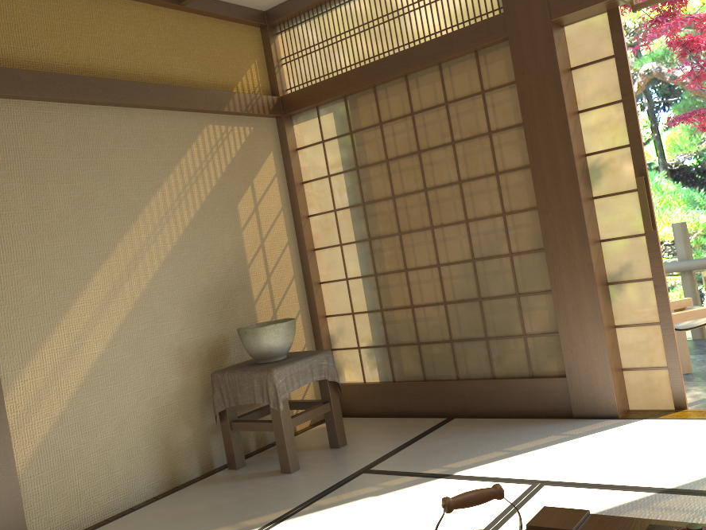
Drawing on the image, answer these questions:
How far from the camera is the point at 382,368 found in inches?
195

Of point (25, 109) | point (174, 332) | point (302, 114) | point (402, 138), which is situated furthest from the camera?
point (302, 114)

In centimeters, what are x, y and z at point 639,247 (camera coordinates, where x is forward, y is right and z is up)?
(394, 160, 10)

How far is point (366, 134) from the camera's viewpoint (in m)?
4.81

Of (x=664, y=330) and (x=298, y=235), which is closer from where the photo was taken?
(x=664, y=330)

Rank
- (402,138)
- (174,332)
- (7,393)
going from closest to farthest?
1. (7,393)
2. (174,332)
3. (402,138)

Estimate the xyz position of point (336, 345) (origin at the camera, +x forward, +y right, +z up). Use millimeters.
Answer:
(5188, -120, -593)

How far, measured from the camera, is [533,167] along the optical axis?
404 centimetres

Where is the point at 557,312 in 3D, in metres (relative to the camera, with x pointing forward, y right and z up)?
(4.05, 1.17, -0.27)

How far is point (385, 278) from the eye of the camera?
15.9 feet

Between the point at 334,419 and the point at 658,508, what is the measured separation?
2.03m

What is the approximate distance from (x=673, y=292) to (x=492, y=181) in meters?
6.16

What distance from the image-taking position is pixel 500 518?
283cm

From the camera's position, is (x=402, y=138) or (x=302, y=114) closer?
(x=402, y=138)

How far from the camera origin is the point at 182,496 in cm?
385

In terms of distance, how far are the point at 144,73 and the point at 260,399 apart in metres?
2.08

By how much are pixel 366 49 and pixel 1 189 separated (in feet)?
8.06

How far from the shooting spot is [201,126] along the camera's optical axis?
459 cm

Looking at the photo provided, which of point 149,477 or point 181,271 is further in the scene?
point 181,271

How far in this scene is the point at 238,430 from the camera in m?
4.15

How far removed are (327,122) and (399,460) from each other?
7.93ft

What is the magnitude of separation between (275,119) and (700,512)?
3.73 m

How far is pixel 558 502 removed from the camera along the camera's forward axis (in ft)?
9.47
